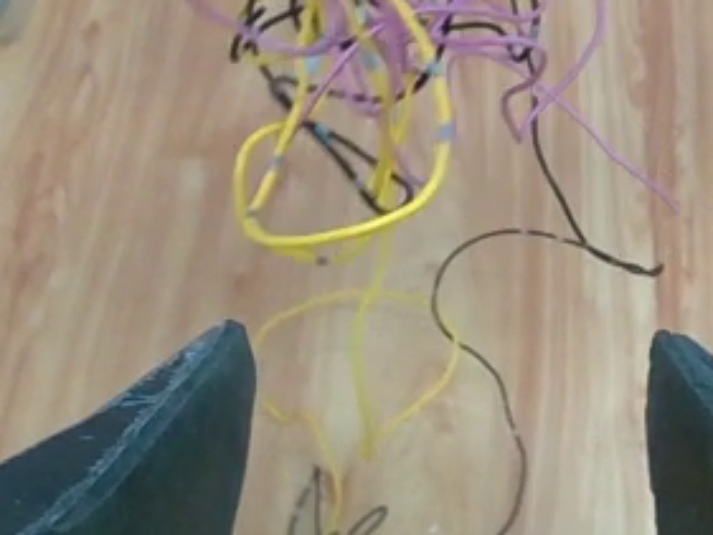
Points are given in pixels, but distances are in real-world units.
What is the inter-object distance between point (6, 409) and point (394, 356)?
0.174m

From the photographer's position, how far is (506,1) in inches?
22.68

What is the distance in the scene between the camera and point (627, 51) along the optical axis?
55.4 centimetres

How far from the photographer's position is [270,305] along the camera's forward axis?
512 millimetres

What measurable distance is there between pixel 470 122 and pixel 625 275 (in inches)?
4.43

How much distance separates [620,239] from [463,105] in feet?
0.356

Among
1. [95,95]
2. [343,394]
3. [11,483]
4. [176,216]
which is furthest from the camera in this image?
[95,95]

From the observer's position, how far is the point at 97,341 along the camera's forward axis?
0.515 metres

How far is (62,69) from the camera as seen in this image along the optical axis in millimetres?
594

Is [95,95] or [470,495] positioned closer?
[470,495]

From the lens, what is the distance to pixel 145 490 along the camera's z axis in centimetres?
9.7

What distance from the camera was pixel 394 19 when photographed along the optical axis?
0.195 metres

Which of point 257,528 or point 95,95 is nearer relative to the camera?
point 257,528

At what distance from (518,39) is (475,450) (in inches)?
8.58

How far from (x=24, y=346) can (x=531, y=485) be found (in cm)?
24.0

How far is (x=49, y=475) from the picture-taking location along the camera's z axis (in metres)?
0.096

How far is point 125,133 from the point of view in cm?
56.9

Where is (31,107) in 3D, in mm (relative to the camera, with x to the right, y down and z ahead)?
(-168, -84, 586)

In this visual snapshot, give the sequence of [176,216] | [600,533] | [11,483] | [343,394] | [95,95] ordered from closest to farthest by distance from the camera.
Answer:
1. [11,483]
2. [600,533]
3. [343,394]
4. [176,216]
5. [95,95]

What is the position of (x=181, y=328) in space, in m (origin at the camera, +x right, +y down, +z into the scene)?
(-0.079, 0.027, 0.513)

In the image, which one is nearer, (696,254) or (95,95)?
(696,254)

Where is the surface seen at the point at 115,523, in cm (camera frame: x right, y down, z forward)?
(-1.9, 2.0, 8.9)

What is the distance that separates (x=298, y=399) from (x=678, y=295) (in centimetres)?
17.6
